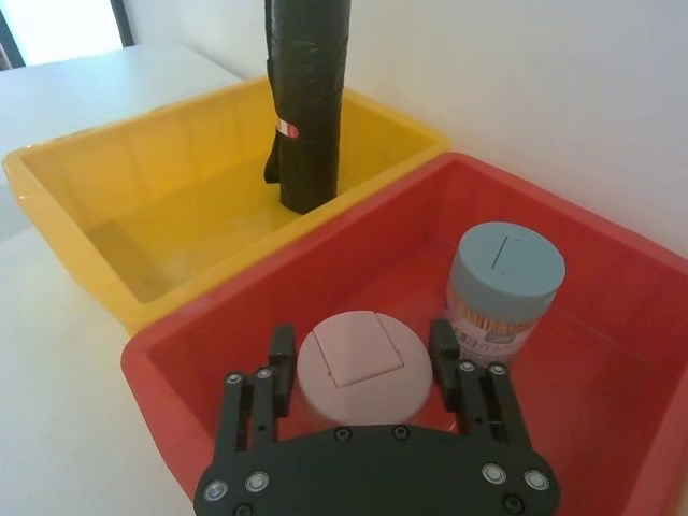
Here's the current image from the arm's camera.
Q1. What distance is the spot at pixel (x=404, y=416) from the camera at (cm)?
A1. 15.2 centimetres

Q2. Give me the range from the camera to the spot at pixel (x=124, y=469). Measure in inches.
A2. 7.8 inches

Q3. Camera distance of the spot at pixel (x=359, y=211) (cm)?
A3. 23.8 centimetres

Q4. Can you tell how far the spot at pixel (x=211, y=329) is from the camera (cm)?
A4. 19.0 centimetres

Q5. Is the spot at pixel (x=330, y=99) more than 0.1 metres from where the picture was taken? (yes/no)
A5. yes

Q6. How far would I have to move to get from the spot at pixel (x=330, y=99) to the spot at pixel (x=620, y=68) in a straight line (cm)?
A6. 16.9 centimetres

